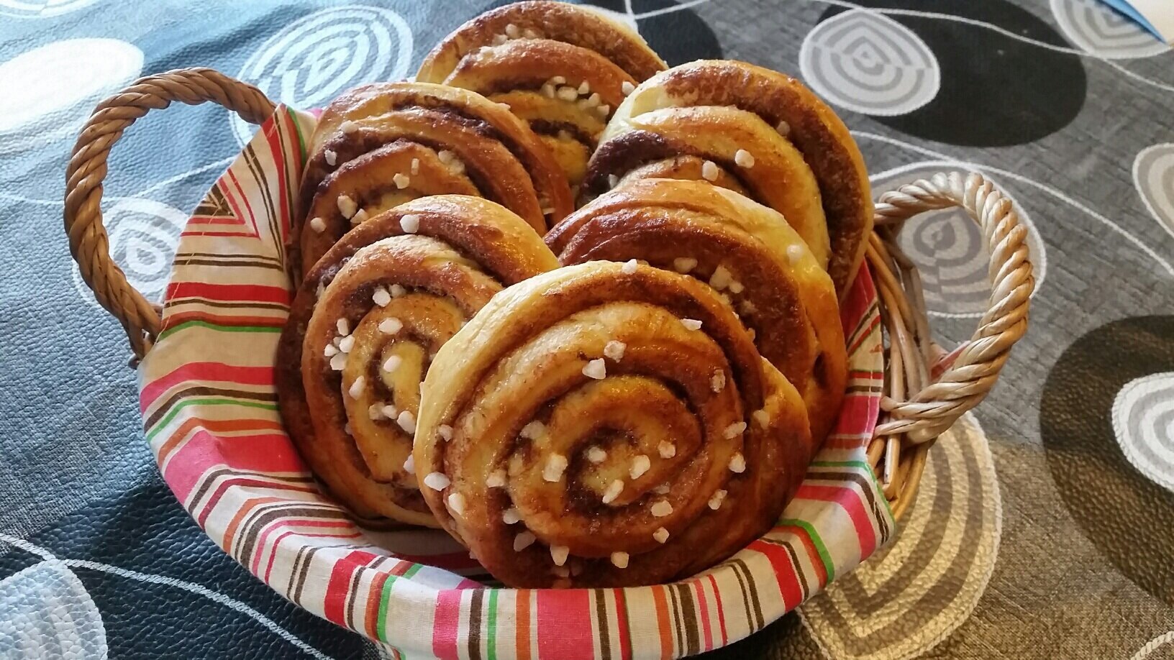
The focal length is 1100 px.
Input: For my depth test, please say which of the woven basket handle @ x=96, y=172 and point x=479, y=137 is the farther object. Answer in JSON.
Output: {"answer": "point x=479, y=137"}
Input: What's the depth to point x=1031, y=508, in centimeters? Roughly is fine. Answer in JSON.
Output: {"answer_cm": 41}
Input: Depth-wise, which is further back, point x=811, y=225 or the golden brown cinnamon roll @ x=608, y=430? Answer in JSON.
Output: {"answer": "point x=811, y=225"}
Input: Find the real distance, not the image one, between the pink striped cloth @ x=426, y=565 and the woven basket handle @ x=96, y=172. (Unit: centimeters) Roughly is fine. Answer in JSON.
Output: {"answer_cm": 16}
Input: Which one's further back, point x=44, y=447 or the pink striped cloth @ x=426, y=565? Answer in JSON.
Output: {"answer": "point x=44, y=447"}
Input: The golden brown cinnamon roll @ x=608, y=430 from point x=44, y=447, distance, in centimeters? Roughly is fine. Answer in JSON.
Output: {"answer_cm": 24}
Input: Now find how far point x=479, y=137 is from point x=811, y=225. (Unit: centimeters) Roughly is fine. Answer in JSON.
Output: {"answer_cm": 12}
